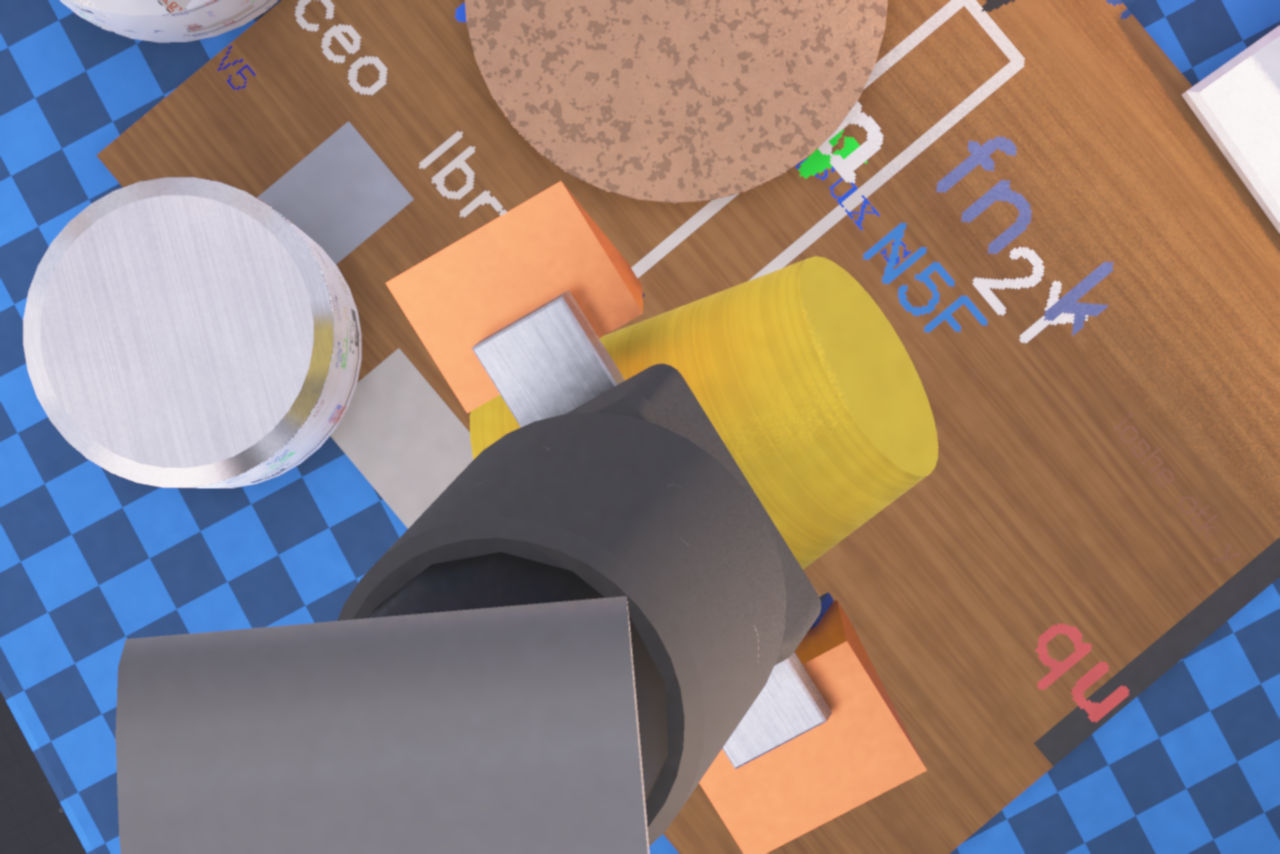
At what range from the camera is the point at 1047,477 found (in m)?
1.243

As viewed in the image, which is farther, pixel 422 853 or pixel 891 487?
pixel 891 487

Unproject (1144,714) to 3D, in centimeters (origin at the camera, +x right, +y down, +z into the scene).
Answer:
(11.8, 6.7, 124.3)

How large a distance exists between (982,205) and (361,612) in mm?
312

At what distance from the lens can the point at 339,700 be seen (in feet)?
2.889

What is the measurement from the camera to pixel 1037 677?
4.078 feet

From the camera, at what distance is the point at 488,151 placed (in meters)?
1.244

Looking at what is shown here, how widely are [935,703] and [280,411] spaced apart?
0.660 feet

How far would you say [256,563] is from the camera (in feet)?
4.081

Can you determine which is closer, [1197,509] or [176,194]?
[176,194]

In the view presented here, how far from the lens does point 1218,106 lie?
1.229m

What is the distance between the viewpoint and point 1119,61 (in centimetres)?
124.5

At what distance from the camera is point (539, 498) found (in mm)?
976

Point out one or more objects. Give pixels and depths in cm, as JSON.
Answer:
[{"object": "can", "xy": [191, 336], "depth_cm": 112.2}]

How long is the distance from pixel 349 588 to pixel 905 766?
0.690 feet

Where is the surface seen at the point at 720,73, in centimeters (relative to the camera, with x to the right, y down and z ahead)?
(1.9, -8.3, 124.0)

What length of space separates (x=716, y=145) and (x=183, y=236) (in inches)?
6.56
